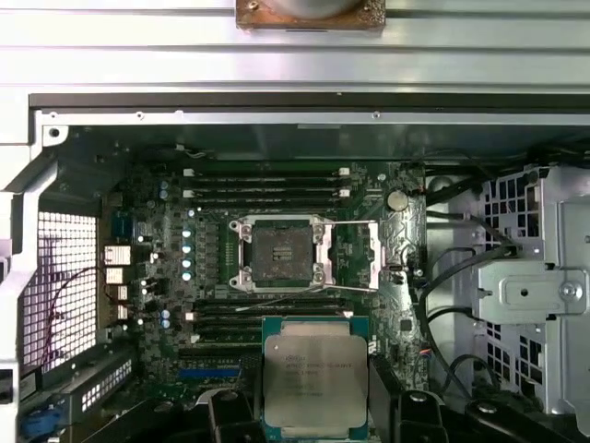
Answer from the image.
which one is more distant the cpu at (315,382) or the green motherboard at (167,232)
green motherboard
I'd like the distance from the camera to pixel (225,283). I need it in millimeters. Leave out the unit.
357
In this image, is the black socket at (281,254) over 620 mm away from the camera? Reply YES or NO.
NO
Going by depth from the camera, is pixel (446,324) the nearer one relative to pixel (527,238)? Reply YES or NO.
NO
